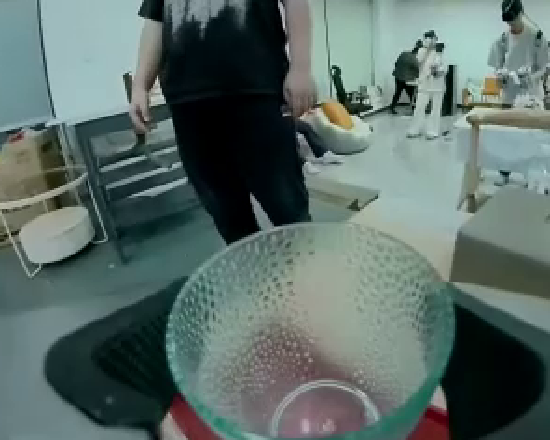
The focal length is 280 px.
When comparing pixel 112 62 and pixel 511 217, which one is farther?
pixel 112 62

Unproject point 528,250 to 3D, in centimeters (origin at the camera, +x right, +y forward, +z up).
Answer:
(17.5, 15.8, -3.3)

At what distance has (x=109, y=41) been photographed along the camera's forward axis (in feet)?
6.792

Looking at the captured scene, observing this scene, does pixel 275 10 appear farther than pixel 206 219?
No

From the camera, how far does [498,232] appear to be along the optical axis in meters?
0.183

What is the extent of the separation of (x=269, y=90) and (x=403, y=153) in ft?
9.170

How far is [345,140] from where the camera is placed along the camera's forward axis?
10.432 feet

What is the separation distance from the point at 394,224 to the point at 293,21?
2.030ft

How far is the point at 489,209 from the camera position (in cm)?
20.9

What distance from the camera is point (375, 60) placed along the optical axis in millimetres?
4469

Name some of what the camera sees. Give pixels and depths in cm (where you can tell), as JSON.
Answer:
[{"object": "person", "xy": [217, 56], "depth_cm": 64.1}, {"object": "clear textured glass cup", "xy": [310, 347]}]

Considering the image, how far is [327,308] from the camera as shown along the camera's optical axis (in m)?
0.113

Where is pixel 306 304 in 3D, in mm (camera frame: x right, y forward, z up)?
(12, 115, -34)

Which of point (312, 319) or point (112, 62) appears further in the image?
point (112, 62)

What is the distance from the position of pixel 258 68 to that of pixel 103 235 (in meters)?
1.673

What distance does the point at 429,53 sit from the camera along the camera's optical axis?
9.451ft

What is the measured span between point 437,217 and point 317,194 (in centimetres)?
179.9

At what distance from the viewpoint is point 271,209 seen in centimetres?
87.1
